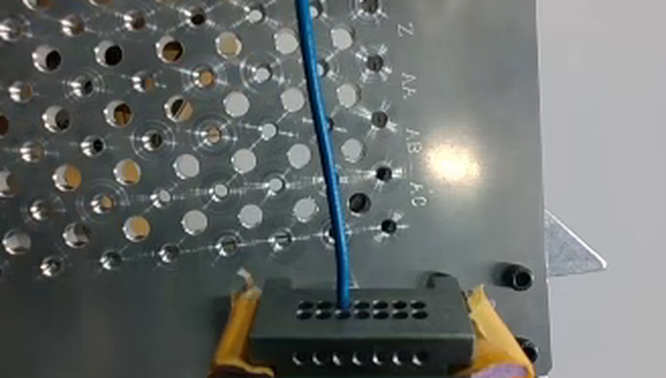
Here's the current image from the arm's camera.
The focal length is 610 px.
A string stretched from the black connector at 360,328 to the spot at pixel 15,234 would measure 0.153 m.
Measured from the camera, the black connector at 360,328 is 0.113 m away.
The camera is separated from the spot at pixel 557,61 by 0.255 m.
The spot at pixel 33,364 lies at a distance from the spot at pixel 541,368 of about 0.191 m.
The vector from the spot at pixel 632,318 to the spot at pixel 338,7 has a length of 0.189 m.
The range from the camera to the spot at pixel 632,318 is 0.272 m.
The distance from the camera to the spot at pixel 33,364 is 0.219 m.
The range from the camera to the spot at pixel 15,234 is 0.215 m.
